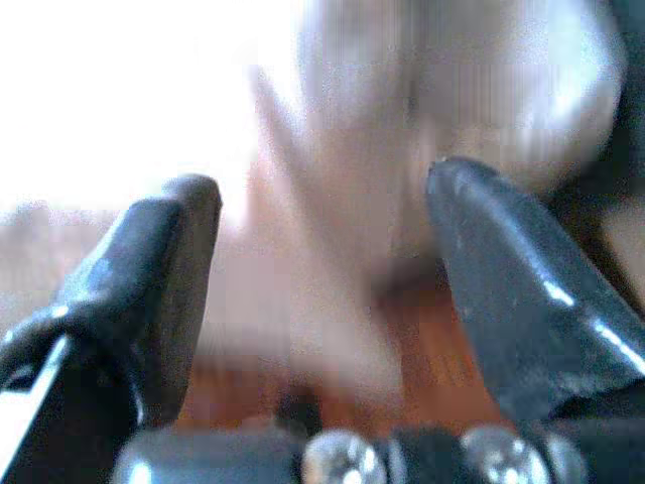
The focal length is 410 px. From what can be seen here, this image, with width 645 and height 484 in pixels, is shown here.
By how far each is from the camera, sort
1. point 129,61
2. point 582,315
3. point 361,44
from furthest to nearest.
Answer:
point 361,44
point 129,61
point 582,315

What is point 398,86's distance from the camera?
20.6 cm

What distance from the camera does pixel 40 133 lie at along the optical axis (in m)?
0.158

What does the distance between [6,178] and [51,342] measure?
13.9 centimetres

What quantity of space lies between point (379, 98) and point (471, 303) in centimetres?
14.3

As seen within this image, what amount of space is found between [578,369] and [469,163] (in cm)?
4.5

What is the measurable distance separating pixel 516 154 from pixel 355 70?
0.498ft

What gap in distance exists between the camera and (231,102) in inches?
6.22

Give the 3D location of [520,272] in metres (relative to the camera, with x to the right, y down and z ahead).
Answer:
(0.030, 0.005, 0.061)

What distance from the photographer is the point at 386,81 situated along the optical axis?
0.648 feet

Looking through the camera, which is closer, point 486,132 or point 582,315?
point 582,315

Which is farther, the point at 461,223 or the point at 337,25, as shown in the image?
the point at 337,25

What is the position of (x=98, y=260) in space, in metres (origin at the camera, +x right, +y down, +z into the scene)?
(-0.032, 0.003, 0.058)

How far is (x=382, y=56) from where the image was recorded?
19.4 centimetres

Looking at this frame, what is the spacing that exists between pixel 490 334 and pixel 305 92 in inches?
5.14

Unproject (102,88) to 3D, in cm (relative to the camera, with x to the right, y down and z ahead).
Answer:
(-8.6, -5.8, 15.8)

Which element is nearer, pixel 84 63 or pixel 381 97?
pixel 84 63

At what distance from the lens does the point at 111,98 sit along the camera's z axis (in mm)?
156

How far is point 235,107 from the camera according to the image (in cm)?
15.8

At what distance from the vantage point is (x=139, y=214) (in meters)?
0.065

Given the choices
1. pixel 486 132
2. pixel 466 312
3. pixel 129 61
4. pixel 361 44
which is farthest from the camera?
pixel 486 132

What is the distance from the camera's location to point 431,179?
9.4 centimetres

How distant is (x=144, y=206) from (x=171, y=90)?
0.108 m
